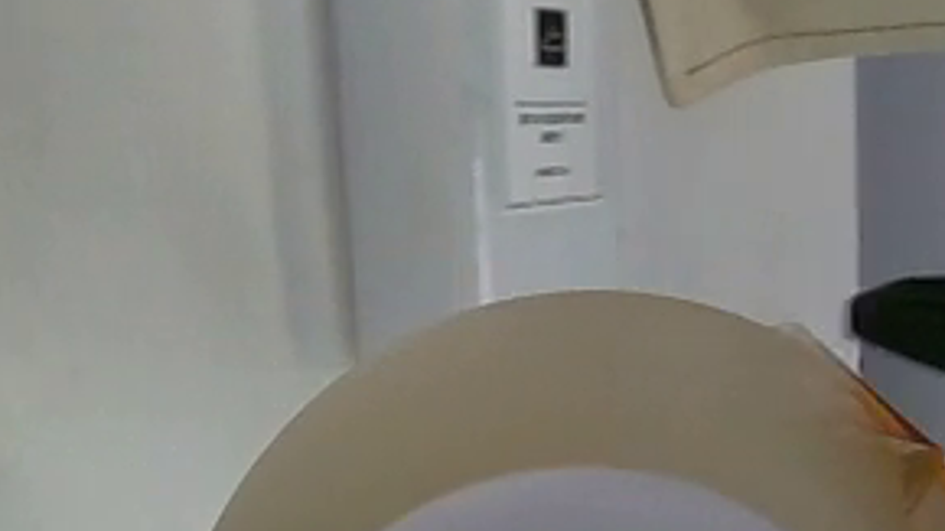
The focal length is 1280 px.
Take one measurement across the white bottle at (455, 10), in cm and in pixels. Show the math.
Actual size ≈ 7.3 cm
Opposite edges: (334, 18), (601, 2)
Apparent size = √((601 - 334)² + (18 - 2)²) = 267 px
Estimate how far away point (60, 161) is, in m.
0.264
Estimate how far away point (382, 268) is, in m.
0.332
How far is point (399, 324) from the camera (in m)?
0.334
